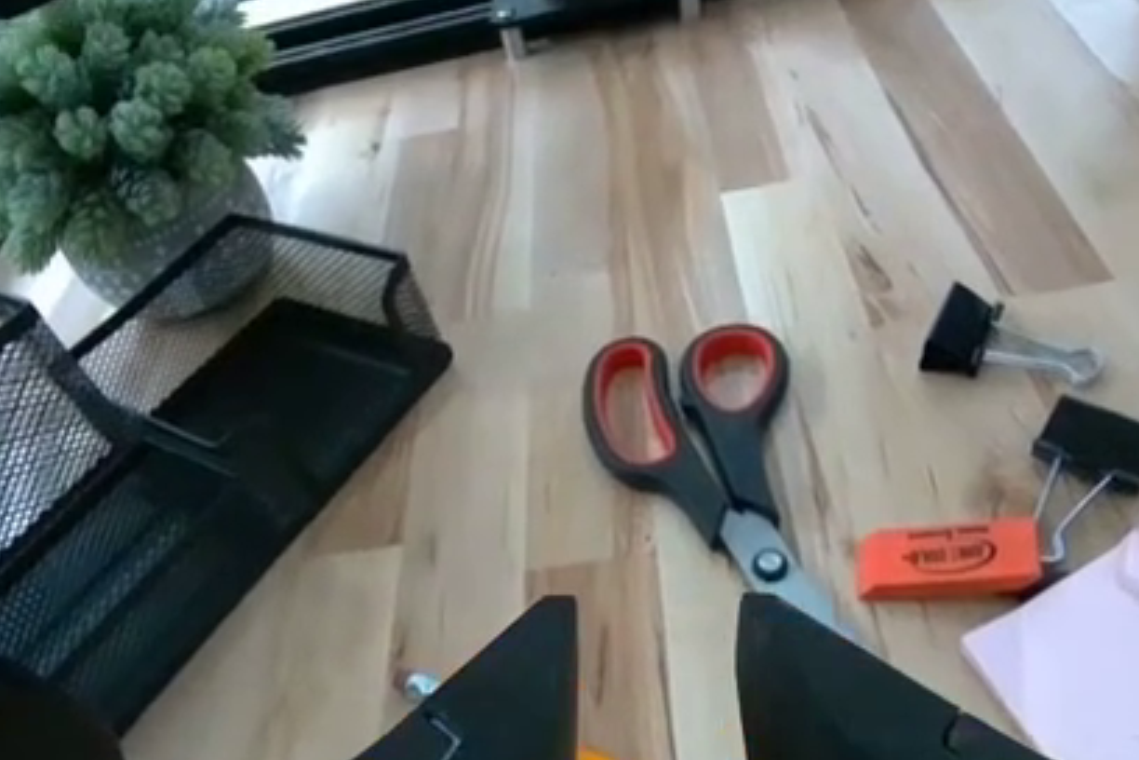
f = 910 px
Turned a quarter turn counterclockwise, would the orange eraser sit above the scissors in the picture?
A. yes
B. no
A
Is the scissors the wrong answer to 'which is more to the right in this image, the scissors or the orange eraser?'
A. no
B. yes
B
